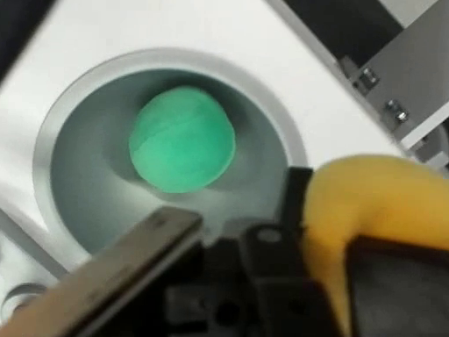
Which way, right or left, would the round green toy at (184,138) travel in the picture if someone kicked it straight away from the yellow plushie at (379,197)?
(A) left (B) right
(A) left
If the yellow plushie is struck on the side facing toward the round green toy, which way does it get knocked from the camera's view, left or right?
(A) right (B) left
(A) right
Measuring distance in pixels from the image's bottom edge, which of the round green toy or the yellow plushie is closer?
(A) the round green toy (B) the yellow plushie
(B) the yellow plushie
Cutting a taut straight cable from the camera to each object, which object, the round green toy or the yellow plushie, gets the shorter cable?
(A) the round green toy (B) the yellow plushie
(B) the yellow plushie
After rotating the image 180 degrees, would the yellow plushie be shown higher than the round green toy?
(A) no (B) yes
(B) yes
